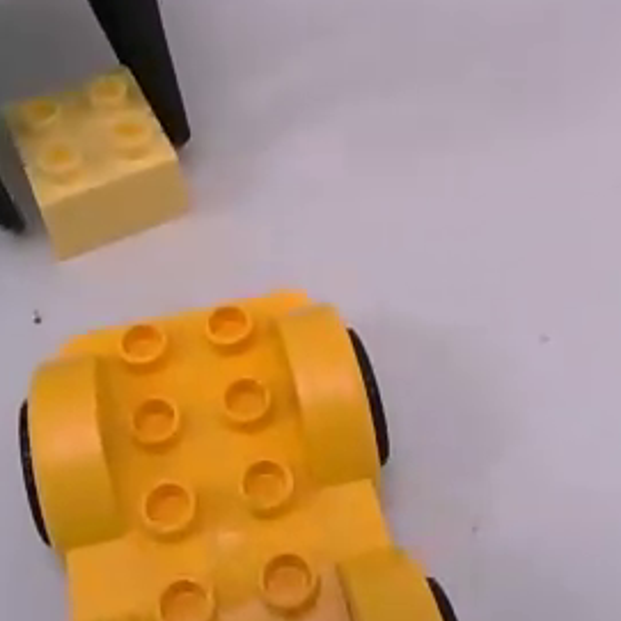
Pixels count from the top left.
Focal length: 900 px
<question>Guess how far the lighter yellow block located at (101, 161) is from the lens.
A. 4.4cm
B. 9.3cm
C. 19.9cm</question>
<answer>C</answer>
<question>How wide is the lighter yellow block located at (101, 161), for grasping purposes?
A. 3.2cm
B. 5.6cm</question>
<answer>A</answer>
